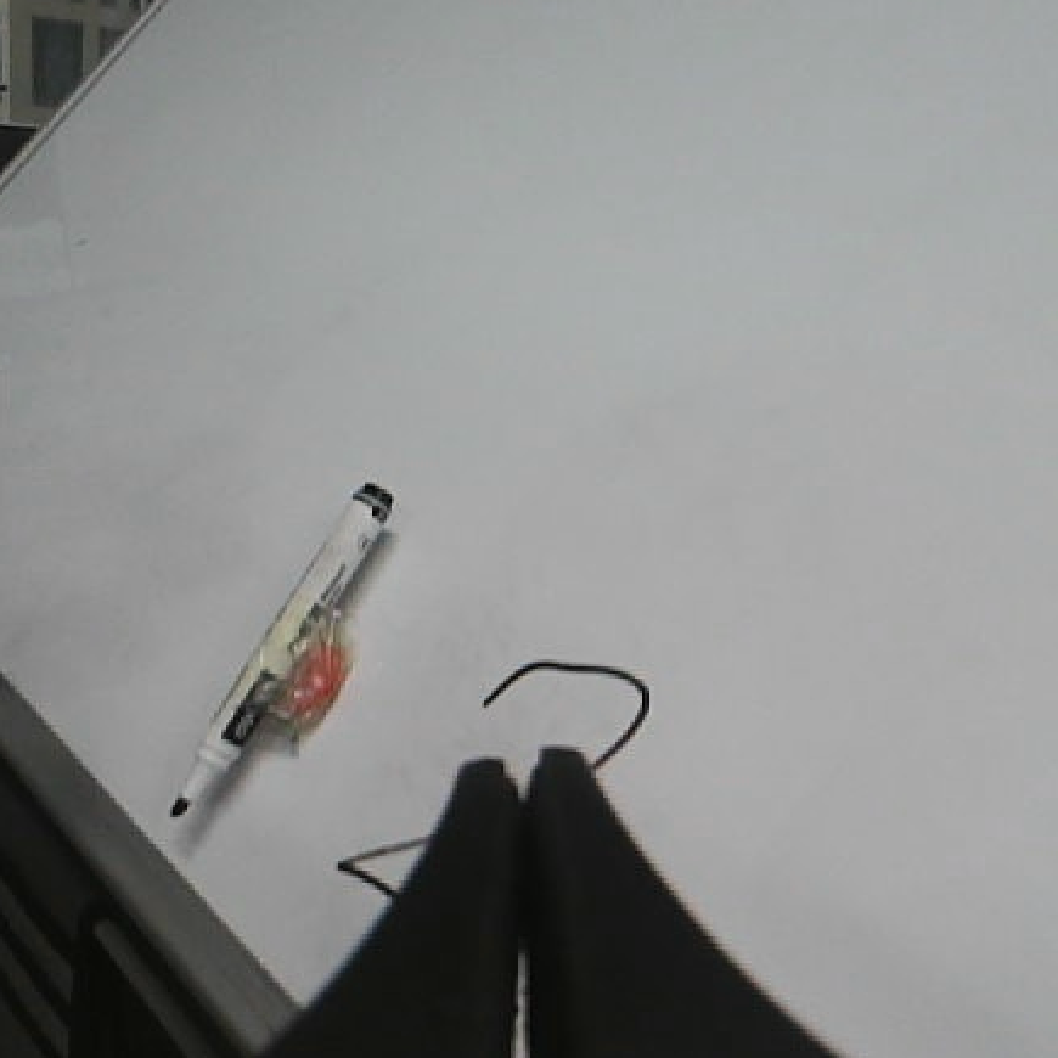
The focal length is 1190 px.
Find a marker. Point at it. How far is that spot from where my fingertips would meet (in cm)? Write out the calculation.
Where the fingertips would meet: at (534, 842), depth ≈ 11.7 cm
Marker: at (353, 538), depth ≈ 43.3 cm
Forward = object depth - fingertip depth = 43.3 - 11.7 = 31.6 cm
Right of the fingertips ≈ -6.4 cm
Down from the fingertips ≈ -2.5 cm
Straight-line distance = sqrt(forward^2 + right^2 + down^2) = sqrt(31.6^2 + (-6.4)^2 + (-2.5)^2) = 32.3 cm
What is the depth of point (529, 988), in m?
0.09
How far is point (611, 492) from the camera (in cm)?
41.5
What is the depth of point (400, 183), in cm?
57.9
